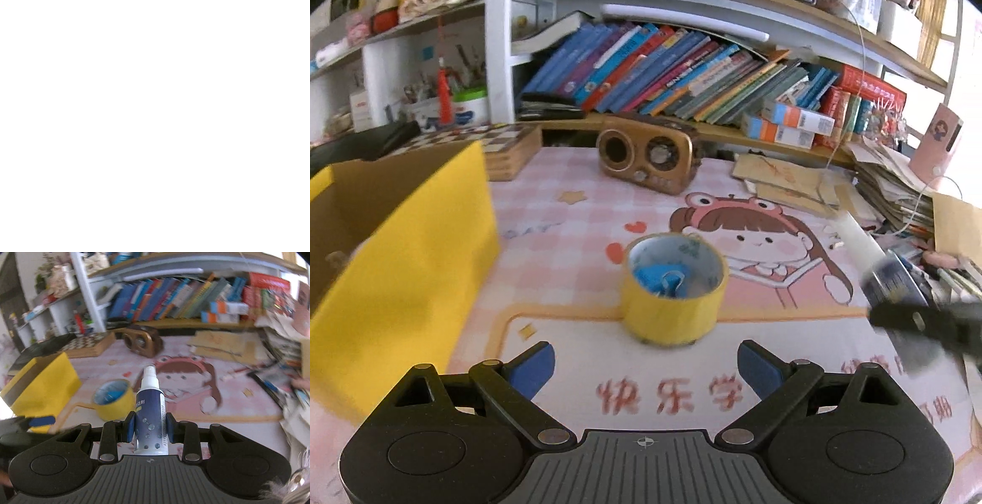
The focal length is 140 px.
depth of the spray bottle seen at (150, 417) - 12.1 centimetres
point (272, 370) or point (92, 299) in front - point (272, 370)
point (259, 358) to the spray bottle seen at (150, 417) dist - 36.8 centimetres
